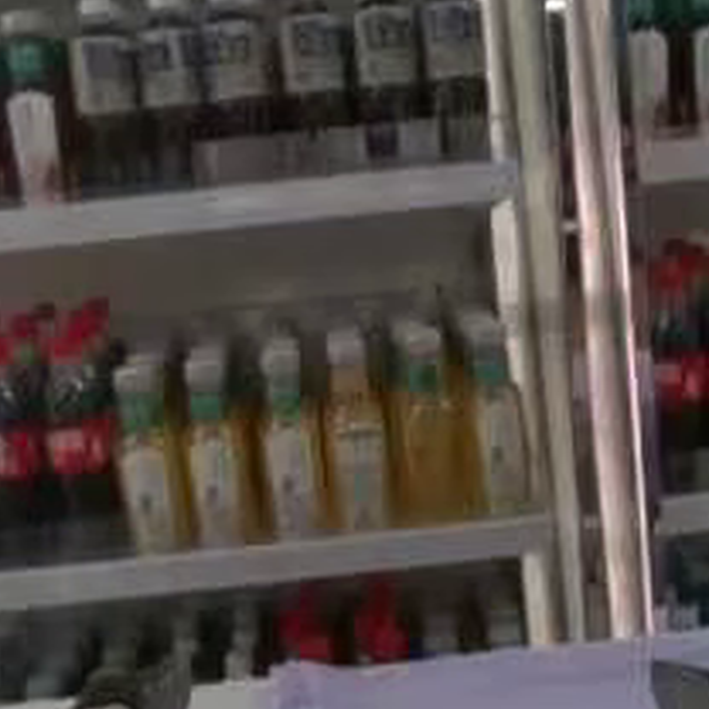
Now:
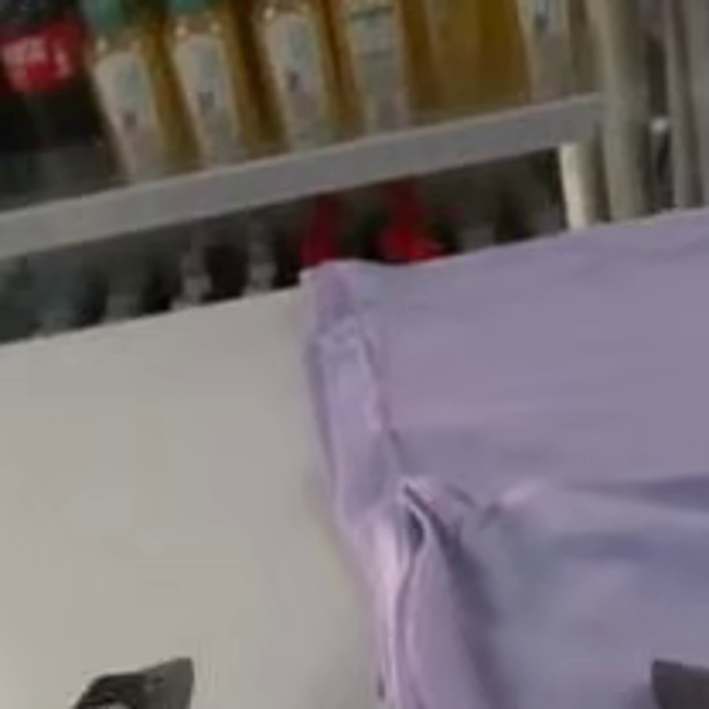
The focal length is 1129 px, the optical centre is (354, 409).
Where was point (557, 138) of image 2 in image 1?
[515, 548]
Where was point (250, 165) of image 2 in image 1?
[243, 550]
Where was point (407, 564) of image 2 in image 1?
out of view
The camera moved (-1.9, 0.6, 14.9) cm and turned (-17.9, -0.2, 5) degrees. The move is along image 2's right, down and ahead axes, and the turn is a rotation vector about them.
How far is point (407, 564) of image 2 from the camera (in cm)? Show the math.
In image 1: out of view, so can't triangulate
Estimated depth ≈ 29.1 cm
